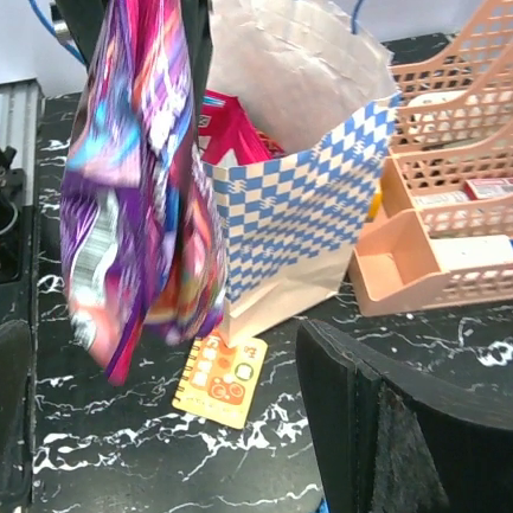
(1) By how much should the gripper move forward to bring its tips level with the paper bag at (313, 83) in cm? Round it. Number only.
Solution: 36
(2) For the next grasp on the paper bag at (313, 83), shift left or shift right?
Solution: right
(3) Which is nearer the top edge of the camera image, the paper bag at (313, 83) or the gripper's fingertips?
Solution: the paper bag at (313, 83)
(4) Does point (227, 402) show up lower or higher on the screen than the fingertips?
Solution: lower
